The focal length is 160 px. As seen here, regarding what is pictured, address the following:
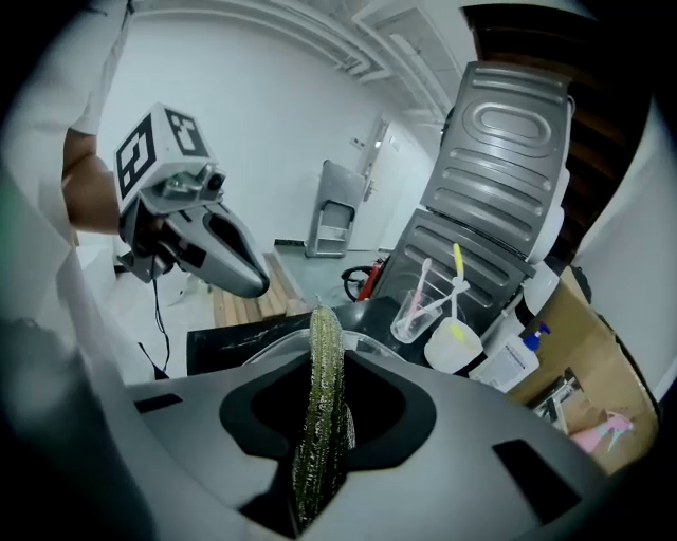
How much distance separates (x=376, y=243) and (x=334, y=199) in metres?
1.377

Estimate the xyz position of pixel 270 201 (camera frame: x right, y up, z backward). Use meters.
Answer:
(-0.708, 0.753, -1.585)

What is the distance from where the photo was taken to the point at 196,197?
0.111 m

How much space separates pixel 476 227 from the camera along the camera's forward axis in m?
0.456

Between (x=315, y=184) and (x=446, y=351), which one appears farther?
(x=315, y=184)

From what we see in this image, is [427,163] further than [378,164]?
Yes

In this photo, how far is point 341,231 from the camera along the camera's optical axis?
2.034 m

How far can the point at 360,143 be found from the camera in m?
1.715

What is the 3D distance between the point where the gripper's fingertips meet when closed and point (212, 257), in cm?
11.0

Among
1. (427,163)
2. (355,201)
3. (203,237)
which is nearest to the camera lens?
(203,237)

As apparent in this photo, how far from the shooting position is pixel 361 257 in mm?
2500

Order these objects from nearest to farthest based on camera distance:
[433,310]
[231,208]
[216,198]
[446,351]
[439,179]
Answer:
1. [216,198]
2. [446,351]
3. [433,310]
4. [439,179]
5. [231,208]

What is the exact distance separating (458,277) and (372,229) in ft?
8.013

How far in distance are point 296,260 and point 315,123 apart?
1550 millimetres

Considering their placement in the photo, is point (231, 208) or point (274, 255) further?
point (274, 255)

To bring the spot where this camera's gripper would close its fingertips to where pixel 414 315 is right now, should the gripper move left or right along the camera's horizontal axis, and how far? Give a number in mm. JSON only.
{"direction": "right", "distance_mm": 179}

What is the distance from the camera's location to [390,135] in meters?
1.806

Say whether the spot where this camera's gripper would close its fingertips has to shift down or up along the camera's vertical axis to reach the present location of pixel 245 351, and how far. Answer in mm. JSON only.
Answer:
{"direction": "down", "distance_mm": 64}

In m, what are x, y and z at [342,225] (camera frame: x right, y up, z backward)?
(0.083, 0.577, -1.999)

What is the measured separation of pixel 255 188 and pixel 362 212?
1.494 m

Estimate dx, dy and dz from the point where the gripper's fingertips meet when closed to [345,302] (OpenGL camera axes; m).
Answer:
(0.094, -0.237, -1.317)

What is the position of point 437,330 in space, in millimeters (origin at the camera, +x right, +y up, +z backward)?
(217, -127, -297)

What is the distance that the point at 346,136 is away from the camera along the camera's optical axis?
5.225 feet

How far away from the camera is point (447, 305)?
1.817 feet

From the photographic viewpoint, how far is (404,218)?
115.21 inches

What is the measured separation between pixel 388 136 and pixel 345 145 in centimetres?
74.4

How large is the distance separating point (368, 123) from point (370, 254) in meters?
1.996
